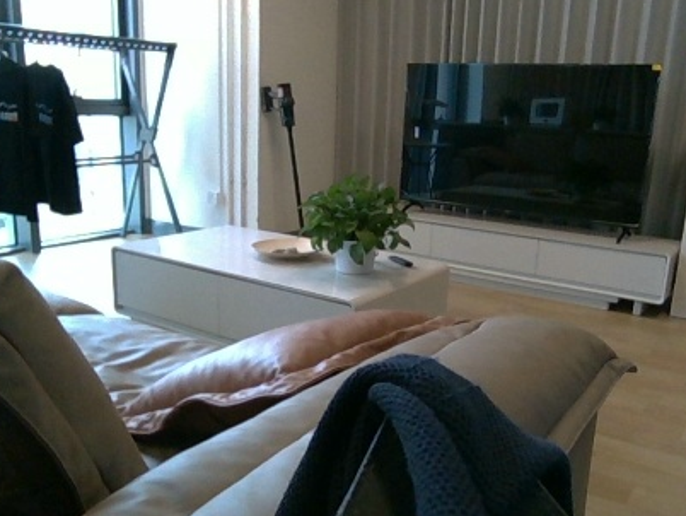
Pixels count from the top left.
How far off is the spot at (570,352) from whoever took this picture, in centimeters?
100.6 cm
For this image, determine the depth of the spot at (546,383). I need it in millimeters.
886 mm
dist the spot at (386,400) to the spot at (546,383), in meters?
0.853 m
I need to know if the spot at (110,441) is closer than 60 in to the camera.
yes
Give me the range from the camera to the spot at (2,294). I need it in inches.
20.8 in
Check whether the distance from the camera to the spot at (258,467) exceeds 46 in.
no
